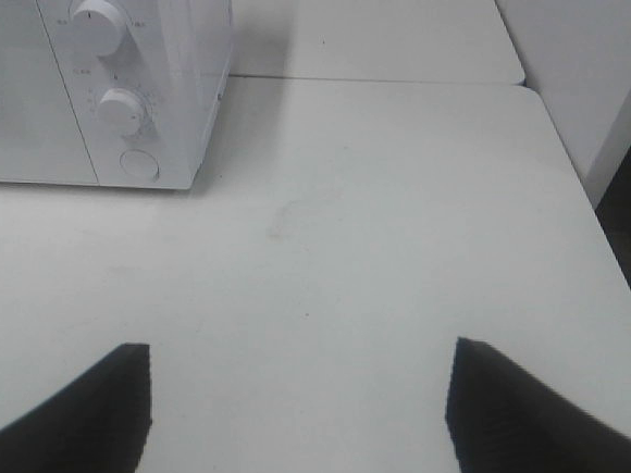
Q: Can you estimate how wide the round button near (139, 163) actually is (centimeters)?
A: About 3.5 cm.
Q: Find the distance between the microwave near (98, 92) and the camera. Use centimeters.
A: About 46.5 cm.
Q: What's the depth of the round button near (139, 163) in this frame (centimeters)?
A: About 51.8 cm.
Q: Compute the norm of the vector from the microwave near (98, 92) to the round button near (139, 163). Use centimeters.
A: About 7.7 cm.
